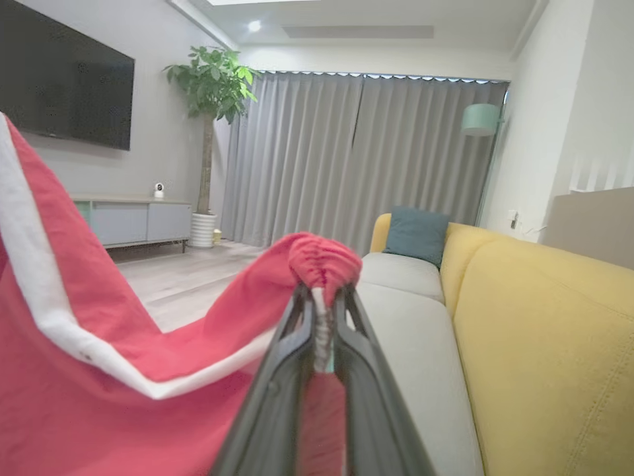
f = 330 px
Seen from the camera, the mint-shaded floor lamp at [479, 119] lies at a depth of 2.79 m.
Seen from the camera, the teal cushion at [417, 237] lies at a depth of 2.60 m.
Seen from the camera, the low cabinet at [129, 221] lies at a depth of 2.54 m.
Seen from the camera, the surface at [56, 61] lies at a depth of 2.12 m.
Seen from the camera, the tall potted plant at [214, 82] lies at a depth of 3.17 m.
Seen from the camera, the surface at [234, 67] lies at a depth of 3.28 m.
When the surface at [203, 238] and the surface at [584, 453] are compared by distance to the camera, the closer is the surface at [584, 453].
